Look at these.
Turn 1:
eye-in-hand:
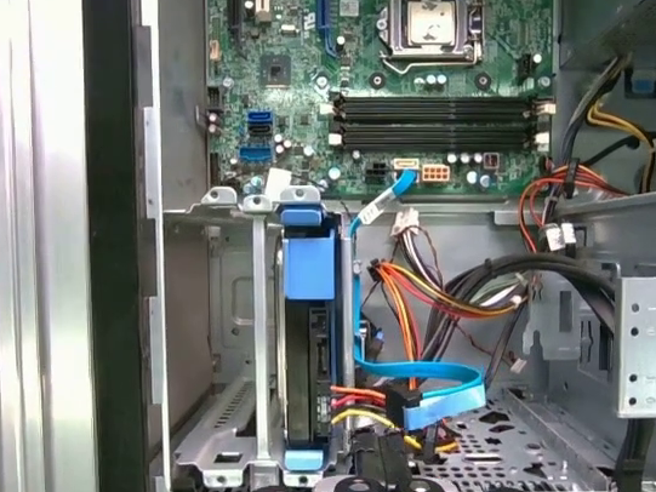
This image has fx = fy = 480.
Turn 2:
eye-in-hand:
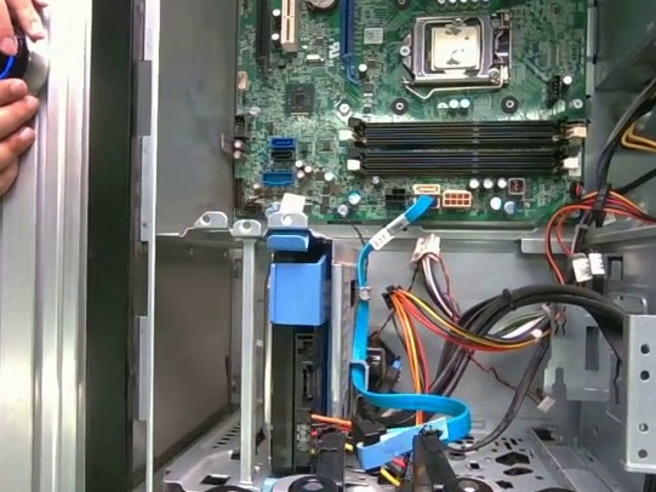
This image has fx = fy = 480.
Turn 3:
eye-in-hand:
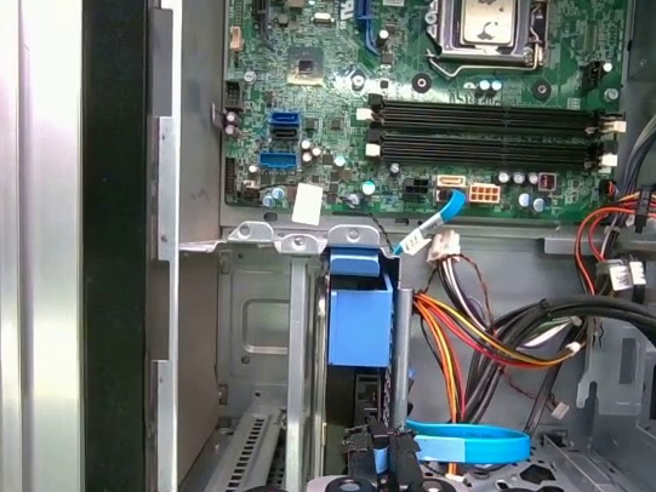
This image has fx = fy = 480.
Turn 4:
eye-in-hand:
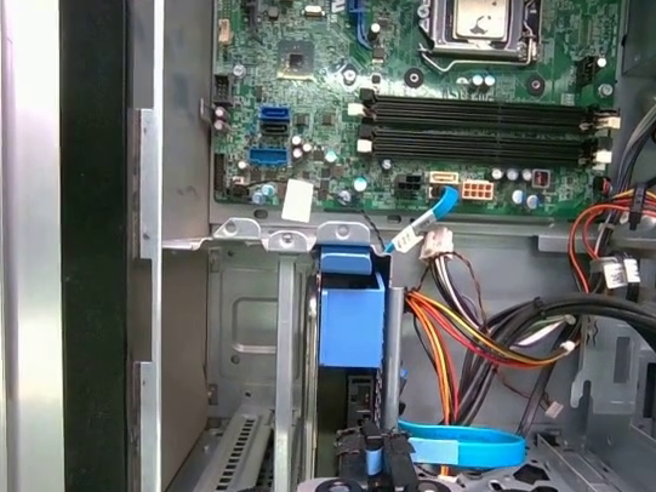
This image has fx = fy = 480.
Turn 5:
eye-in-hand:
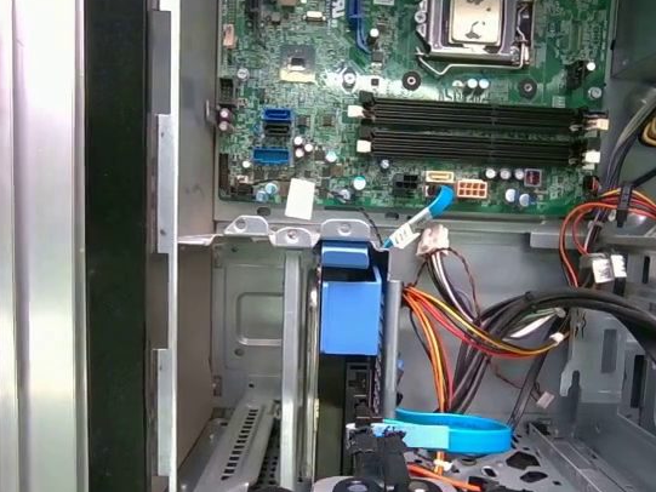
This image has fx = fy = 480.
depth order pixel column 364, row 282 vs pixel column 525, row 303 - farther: pixel column 525, row 303
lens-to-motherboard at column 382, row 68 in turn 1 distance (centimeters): 35.1
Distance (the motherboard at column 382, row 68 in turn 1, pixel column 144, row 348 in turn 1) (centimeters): 25.6
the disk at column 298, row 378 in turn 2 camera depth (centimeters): 21.1
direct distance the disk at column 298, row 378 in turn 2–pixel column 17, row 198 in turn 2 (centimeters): 33.8
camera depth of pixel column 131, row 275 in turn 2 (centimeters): 20.5
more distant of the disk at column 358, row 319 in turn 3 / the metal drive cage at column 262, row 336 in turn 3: metal drive cage
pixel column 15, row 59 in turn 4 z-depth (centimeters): 31.9
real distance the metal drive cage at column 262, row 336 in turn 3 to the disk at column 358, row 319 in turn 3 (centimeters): 17.3
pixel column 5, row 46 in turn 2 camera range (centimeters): 37.9
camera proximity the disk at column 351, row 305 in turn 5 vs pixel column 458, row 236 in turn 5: disk at column 351, row 305 in turn 5
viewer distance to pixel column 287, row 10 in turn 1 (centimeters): 35.3
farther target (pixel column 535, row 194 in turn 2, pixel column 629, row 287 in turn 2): pixel column 535, row 194 in turn 2
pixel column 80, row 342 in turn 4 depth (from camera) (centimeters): 14.4
